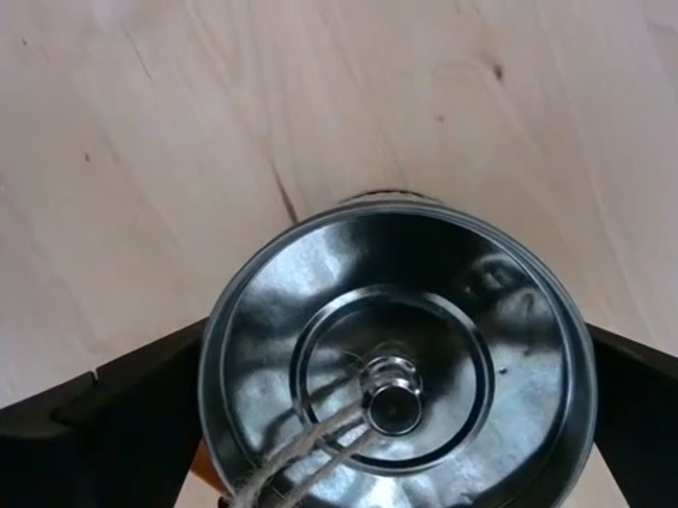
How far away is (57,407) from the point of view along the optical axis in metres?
0.06

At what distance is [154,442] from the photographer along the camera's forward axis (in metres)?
0.08

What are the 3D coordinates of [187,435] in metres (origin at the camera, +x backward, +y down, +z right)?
(-0.087, 0.035, -0.029)

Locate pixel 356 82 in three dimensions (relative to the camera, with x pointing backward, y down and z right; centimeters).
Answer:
(-16.2, -6.1, 0.6)

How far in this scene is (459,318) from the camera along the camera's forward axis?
3.32 inches

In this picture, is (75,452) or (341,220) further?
(341,220)

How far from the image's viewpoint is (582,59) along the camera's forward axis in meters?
0.15

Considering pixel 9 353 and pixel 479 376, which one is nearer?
pixel 479 376

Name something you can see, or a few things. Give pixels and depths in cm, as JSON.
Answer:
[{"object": "silver holder", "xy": [396, 353], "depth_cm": 8.5}]

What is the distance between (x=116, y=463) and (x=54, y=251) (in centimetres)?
14.8

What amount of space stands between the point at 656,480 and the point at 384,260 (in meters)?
0.06

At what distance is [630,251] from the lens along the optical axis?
16.0 centimetres

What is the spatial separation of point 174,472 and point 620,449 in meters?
0.08

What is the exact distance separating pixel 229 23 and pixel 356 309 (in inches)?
5.05

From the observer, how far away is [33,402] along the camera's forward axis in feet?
0.21

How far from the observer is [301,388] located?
8.9cm

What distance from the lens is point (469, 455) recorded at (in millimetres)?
88
